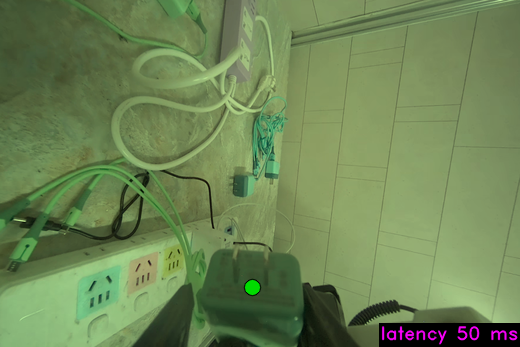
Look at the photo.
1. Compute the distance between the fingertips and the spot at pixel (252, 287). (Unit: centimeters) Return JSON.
{"estimate_cm": 1.8}
